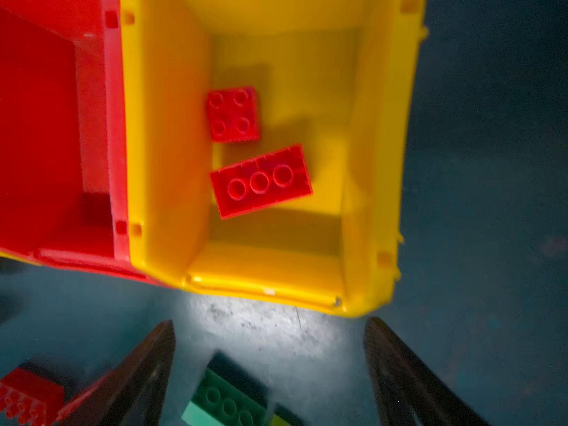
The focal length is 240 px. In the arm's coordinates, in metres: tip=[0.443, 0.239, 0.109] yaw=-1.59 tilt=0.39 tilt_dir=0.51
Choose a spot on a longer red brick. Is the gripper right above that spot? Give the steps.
Longer red brick: at (261, 180)
Where the gripper would land: (283, 289)
Offset right in the picture ≈ -0.017 m
Offset up in the picture ≈ 0.059 m
Picture right, in the arm's axes = (cos(yaw), sin(yaw)) = (cos(-1.59), sin(-1.59)) = (-0.019, -1.000)
Picture up, in the arm's axes = (-sin(yaw), cos(yaw)) = (1.000, -0.019)
Move = offset right * picture right + offset up * picture up = -0.017 * (-0.019, -1.000) + 0.059 * (1.000, -0.019) = (0.059, 0.016) m
Target = tip + move = (0.443, 0.239) + (0.059, 0.016) = (0.502, 0.255) m
Length of the move = sqrt(0.059^2 + 0.016^2) = 0.061 m
Lined up (within 0.02 m)? 0.061 >= 0.02, so no
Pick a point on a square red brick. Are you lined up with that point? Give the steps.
Square red brick: at (233, 115)
Where the gripper would land: (283, 289)
Offset right in the picture ≈ -0.036 m
Offset up in the picture ≈ 0.097 m
Picture right, in the arm's axes = (cos(yaw), sin(yaw)) = (cos(-1.59), sin(-1.59)) = (-0.019, -1.000)
Picture up, in the arm's axes = (-sin(yaw), cos(yaw)) = (1.000, -0.019)
Move = offset right * picture right + offset up * picture up = -0.036 * (-0.019, -1.000) + 0.097 * (1.000, -0.019) = (0.098, 0.034) m
Target = tip + move = (0.443, 0.239) + (0.098, 0.034) = (0.541, 0.273) m
Length of the move = sqrt(0.098^2 + 0.034^2) = 0.104 m
Lined up (within 0.02 m)? 0.104 >= 0.02, so no
